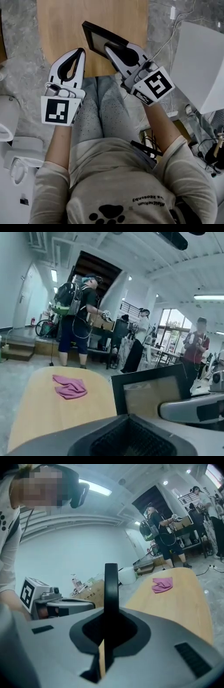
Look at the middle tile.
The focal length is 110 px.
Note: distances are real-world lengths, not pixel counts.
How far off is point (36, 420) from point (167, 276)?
360.5 centimetres

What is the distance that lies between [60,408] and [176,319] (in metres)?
5.669

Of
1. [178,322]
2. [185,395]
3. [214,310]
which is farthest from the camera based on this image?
[178,322]

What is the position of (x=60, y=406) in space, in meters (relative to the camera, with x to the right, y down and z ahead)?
(-0.218, 0.243, 0.372)

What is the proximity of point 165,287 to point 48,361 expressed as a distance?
12.537 ft

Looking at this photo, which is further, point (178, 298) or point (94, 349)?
point (178, 298)

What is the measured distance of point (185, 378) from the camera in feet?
0.409

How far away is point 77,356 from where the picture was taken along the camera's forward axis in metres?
2.358

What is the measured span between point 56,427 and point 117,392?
307mm

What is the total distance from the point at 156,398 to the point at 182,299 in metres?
4.379

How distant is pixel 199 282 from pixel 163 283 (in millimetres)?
1104

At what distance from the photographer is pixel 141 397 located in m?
0.126

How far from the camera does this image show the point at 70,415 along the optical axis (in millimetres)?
340

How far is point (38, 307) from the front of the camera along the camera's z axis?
477.0 centimetres

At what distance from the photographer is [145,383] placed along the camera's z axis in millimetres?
132

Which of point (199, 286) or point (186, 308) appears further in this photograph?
point (186, 308)

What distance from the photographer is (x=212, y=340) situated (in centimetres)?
437.9

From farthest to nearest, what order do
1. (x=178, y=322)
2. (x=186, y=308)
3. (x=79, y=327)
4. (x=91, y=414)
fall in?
(x=178, y=322)
(x=186, y=308)
(x=79, y=327)
(x=91, y=414)

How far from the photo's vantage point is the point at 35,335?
2626mm

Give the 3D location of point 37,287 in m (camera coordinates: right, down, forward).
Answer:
(-2.983, -2.307, 3.799)

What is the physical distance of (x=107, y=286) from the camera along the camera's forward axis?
3.473 m

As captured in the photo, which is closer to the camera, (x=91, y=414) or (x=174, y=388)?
(x=174, y=388)

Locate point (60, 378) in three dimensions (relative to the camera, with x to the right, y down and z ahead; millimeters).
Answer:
(-301, 185, 572)
